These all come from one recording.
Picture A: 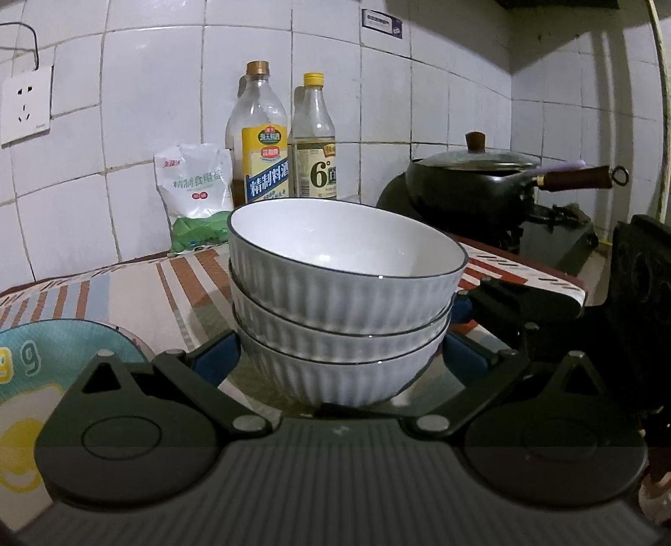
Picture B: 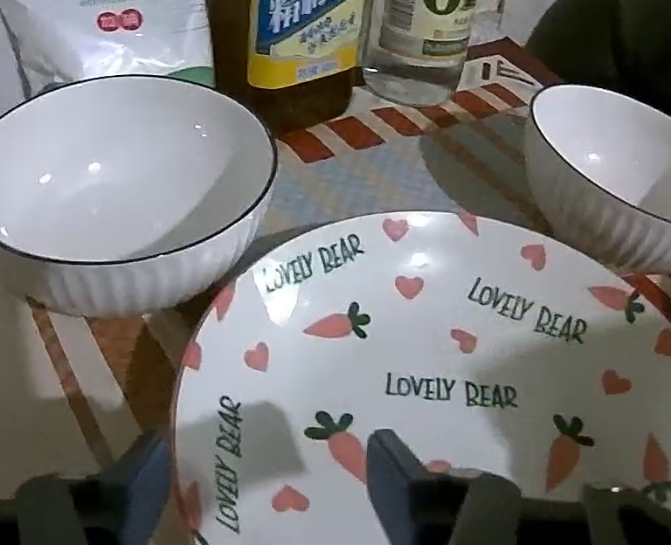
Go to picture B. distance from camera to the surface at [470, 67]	18 inches
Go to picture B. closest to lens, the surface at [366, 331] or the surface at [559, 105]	The surface at [366, 331]
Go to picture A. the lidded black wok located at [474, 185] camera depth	18 inches
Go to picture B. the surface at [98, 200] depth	10 inches
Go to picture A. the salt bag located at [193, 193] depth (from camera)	16 inches
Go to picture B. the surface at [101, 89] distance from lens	10 inches
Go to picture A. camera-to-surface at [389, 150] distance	25 inches
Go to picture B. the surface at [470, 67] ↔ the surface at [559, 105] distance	6 inches
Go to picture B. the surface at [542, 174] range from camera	11 inches
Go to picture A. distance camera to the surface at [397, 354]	5 inches
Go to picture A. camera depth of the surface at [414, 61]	24 inches
